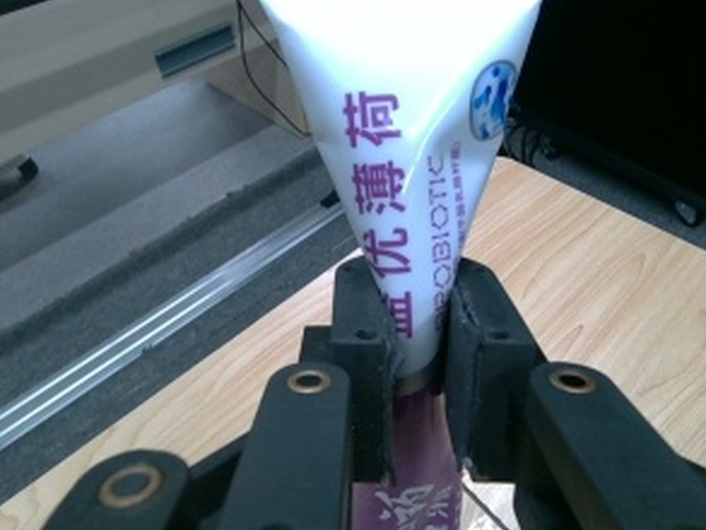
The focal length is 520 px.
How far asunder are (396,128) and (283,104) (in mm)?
1652

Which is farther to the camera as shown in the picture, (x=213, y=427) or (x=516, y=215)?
(x=516, y=215)

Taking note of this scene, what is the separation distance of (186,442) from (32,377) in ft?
3.18

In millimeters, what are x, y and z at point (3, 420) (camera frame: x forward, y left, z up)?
(1045, 702, -312)

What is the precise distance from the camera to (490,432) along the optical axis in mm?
82

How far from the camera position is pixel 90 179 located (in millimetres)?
1582

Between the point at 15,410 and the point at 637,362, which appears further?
the point at 15,410

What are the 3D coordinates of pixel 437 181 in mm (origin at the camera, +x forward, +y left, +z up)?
(79, -13, 13)

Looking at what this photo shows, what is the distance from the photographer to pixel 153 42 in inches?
47.55

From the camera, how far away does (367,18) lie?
0.07 meters

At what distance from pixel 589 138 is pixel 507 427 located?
1489mm

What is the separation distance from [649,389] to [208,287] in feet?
3.45

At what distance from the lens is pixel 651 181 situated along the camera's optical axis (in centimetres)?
130.9

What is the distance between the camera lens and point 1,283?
1.31 meters

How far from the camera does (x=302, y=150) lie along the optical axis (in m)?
1.62

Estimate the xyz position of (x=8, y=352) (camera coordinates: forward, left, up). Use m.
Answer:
(1.162, 0.768, -0.196)

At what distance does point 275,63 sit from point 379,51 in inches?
62.54

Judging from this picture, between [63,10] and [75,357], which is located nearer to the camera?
[63,10]

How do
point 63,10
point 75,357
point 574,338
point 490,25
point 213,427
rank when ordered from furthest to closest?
point 75,357 > point 63,10 > point 574,338 > point 213,427 > point 490,25

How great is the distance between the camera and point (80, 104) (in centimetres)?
116.4

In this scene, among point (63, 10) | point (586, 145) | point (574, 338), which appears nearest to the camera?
point (574, 338)

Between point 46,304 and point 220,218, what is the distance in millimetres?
469

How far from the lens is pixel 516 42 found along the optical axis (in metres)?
0.07
